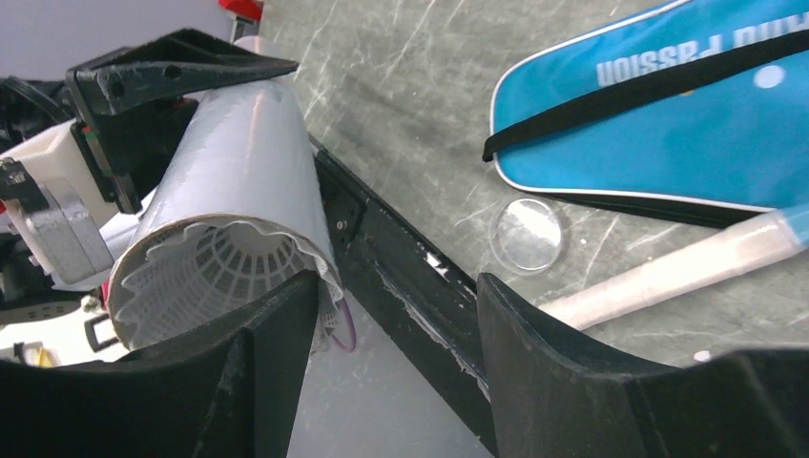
Query: How far does the camera sit from the black strap at <650, 88>?
Result: 25.7 centimetres
Query: Exercise: find the lateral displacement from the fingertips to the black strap at <650, 88>.
Result: 15.4 centimetres right
Query: How far forward along the gripper's pointing direction does the blue bag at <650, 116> sit relative to the gripper's fingertips?
Result: 14.3 centimetres
Query: gripper to the blue bag: go left or go right?
Result: right
